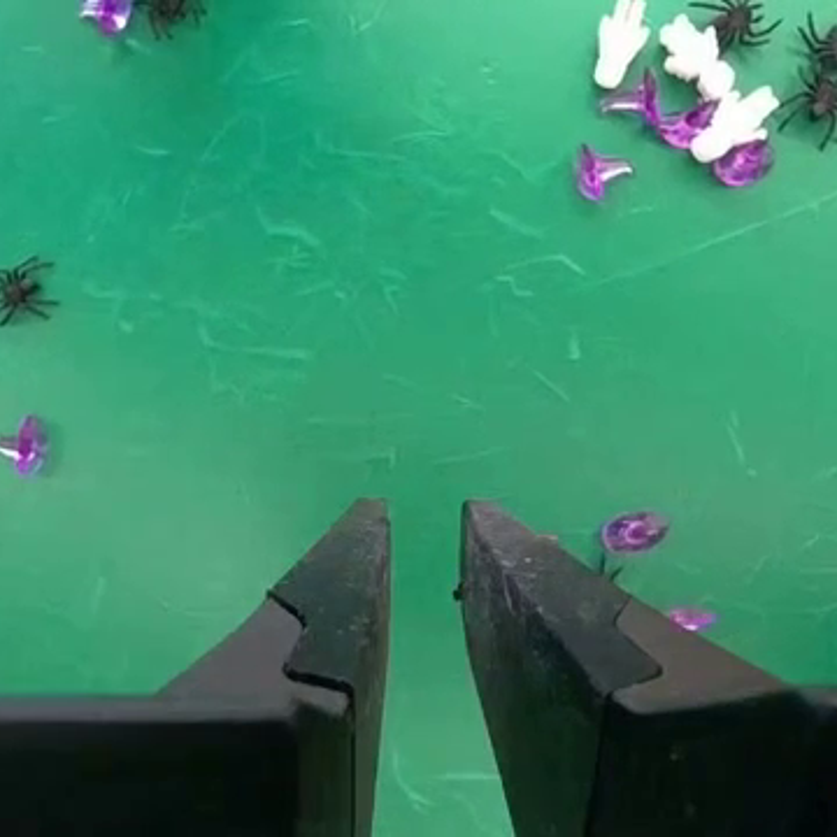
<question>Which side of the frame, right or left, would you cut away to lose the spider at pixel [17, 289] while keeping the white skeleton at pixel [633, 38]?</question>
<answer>left</answer>
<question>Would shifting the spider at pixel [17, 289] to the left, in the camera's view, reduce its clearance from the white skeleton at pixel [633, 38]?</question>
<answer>no</answer>
